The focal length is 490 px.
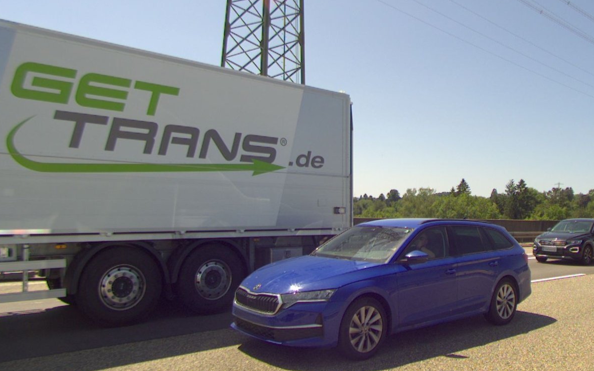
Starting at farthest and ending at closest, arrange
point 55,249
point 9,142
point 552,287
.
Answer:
point 552,287 > point 55,249 > point 9,142

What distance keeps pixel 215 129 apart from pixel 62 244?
2.55 m

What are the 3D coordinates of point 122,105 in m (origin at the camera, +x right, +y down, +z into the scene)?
(-2.27, -1.01, 6.92)

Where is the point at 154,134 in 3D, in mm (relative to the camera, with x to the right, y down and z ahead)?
(-1926, -666, 7120)

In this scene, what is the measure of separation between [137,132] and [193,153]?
2.69ft

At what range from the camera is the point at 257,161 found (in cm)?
802

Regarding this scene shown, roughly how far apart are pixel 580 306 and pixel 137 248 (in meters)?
7.17

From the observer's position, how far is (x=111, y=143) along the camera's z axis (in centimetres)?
679

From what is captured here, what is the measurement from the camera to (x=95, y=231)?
6631 mm

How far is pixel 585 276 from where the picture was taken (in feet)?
39.3

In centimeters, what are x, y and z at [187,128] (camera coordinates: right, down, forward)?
(-154, -77, 739)

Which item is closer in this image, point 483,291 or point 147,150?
point 483,291

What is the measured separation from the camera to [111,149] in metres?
6.80

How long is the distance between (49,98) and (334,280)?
4120mm

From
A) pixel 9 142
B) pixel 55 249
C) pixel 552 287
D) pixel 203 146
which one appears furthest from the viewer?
pixel 552 287

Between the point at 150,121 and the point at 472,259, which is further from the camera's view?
the point at 150,121

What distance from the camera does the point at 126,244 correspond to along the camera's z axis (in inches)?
291

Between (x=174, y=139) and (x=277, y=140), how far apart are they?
5.68 ft

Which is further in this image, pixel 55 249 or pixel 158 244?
pixel 158 244

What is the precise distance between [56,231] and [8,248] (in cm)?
62

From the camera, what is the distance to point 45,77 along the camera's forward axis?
644 centimetres

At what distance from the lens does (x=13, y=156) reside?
6.20 meters

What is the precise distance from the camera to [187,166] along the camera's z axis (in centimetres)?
736
